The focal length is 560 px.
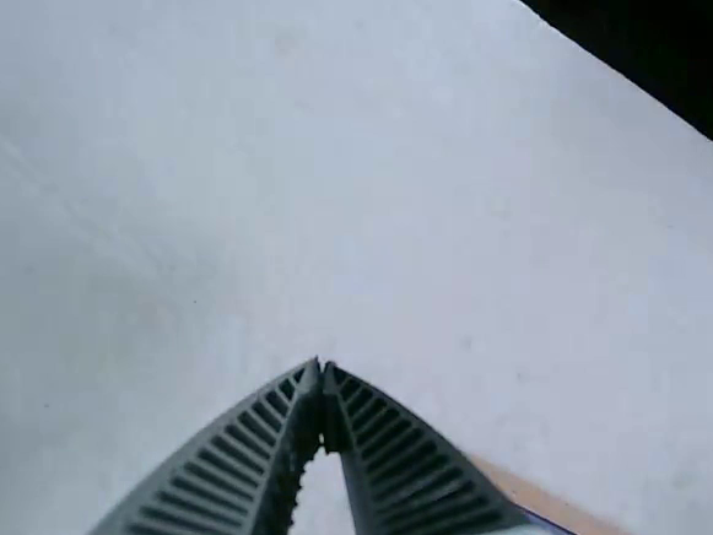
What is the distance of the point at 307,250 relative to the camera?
22.5 centimetres

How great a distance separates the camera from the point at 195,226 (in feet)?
0.704

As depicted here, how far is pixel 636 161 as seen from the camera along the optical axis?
0.977 ft

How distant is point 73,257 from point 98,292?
1.6 centimetres

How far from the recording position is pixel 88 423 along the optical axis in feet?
0.593

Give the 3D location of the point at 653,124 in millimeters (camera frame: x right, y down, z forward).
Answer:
(162, -78, 311)

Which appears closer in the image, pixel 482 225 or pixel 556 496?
pixel 556 496

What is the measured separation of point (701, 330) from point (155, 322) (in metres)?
0.247

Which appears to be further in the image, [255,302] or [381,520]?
[255,302]

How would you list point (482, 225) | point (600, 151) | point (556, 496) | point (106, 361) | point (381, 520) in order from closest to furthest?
1. point (381, 520)
2. point (106, 361)
3. point (556, 496)
4. point (482, 225)
5. point (600, 151)

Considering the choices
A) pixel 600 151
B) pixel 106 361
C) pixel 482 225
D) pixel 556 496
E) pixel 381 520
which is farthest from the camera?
pixel 600 151

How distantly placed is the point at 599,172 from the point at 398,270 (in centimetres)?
12.8

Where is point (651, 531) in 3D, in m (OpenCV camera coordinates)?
(0.118, 0.106, 0.228)

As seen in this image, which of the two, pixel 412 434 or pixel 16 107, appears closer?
pixel 412 434

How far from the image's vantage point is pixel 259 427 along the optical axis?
0.103 metres

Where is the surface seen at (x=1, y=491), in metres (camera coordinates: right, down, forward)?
(-0.108, 0.068, 0.168)

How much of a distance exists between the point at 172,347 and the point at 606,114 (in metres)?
0.250

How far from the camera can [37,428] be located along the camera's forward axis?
6.93 inches

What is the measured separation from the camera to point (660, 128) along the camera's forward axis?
0.312 m

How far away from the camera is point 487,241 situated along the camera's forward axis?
25.3 cm

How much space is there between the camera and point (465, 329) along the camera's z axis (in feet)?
0.768

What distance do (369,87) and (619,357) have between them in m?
0.166

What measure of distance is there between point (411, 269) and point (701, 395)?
0.147 metres
